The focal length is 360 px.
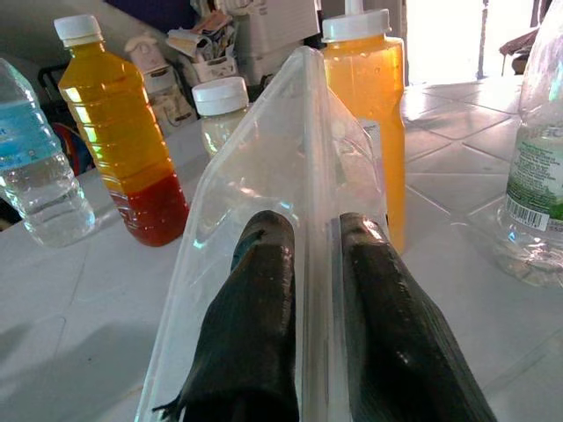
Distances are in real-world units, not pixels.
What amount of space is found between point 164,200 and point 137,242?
0.201 ft

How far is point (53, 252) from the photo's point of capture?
0.38 m

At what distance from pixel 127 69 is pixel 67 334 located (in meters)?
0.21

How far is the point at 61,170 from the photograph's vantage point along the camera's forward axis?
0.37 meters

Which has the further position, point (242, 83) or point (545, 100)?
point (242, 83)

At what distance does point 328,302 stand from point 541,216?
7.39 inches

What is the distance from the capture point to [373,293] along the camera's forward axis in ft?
0.21

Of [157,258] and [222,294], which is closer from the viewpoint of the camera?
[222,294]

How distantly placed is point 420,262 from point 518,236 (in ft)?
0.21

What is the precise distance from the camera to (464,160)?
383mm

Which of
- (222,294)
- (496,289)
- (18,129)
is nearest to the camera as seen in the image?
(222,294)

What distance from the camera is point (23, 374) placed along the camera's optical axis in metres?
0.24

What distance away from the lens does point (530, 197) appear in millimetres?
209

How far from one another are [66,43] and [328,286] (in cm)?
29.1

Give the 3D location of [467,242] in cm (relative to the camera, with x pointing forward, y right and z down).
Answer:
(27.4, 14.2, 2.7)

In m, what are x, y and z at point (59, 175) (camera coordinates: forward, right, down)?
(0.370, -0.233, -0.033)

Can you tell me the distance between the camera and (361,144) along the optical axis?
17.5 centimetres

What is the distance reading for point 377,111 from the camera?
203 mm

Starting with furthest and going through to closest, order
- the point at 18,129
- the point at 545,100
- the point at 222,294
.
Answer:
the point at 18,129 → the point at 545,100 → the point at 222,294

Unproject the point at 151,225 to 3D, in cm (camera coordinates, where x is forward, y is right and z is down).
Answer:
(33.4, -12.3, 1.7)

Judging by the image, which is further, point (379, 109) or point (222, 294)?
point (379, 109)

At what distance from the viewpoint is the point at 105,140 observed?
295 mm

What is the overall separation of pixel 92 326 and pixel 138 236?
0.10 meters
